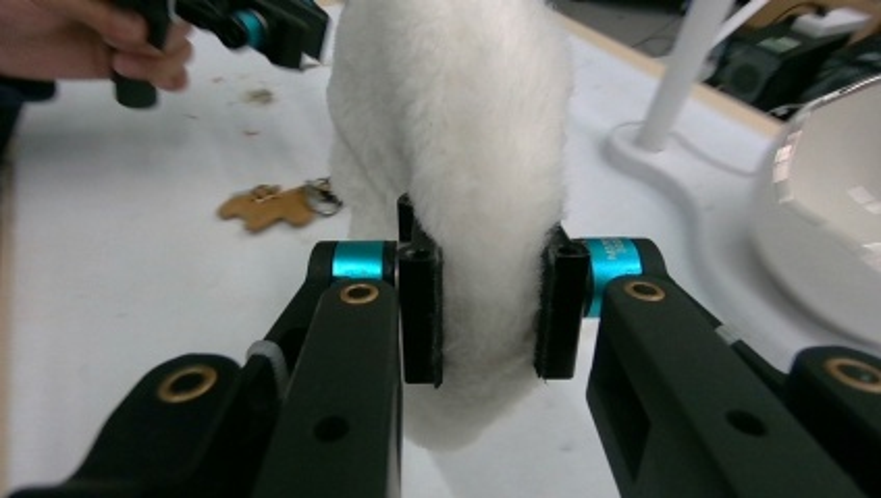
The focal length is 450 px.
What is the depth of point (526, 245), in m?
0.093
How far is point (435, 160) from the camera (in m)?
0.094
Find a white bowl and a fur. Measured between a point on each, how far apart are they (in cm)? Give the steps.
White bowl: at (834, 239), depth ≈ 18.1 cm
Fur: at (451, 77), depth ≈ 9.2 cm
Difference in the image plane ≈ 16.0 cm
Depth difference = 18.1 - 9.2 = 8.9 cm
Straight-line distance = sqrt(difference in the image plane^2 + depth difference^2) = sqrt(16.0^2 + 8.9^2) = 18.3 cm
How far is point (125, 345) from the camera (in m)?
0.210
